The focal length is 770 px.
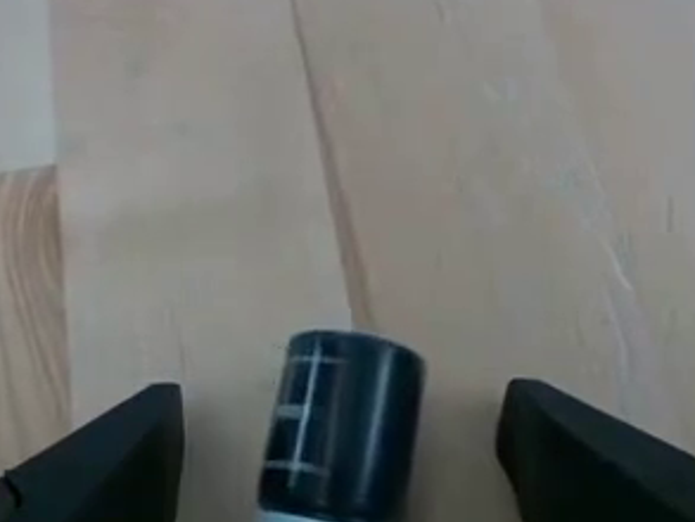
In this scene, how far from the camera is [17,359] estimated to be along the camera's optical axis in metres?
0.097

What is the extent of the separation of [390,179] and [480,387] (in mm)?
31

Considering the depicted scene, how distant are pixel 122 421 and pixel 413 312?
40mm

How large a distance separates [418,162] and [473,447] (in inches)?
1.54

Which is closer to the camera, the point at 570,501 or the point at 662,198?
the point at 570,501

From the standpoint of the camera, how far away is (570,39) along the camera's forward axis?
0.116m

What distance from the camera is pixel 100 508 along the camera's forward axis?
0.069 m

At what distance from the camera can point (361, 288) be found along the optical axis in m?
0.103

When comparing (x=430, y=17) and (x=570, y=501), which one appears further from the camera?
(x=430, y=17)

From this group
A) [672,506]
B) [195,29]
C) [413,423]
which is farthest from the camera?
[195,29]

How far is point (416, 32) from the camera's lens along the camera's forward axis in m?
0.115

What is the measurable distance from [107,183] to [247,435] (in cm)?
4.0

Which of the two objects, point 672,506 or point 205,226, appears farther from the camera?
point 205,226

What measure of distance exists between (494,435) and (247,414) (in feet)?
0.102

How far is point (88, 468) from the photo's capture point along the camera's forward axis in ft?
0.242

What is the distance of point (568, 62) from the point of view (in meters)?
0.115

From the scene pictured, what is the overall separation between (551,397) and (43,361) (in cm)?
6.4

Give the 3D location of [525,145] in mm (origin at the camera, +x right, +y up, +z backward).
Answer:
(24, 16, -110)

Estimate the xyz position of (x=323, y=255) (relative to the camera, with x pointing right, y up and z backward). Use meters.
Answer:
(-0.003, 0.001, -0.104)

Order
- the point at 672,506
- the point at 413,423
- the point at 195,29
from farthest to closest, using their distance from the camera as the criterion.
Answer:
1. the point at 195,29
2. the point at 413,423
3. the point at 672,506

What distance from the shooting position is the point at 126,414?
9.0 centimetres

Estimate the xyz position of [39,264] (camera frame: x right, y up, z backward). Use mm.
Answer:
(-42, 0, -101)

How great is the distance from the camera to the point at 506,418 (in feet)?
0.314
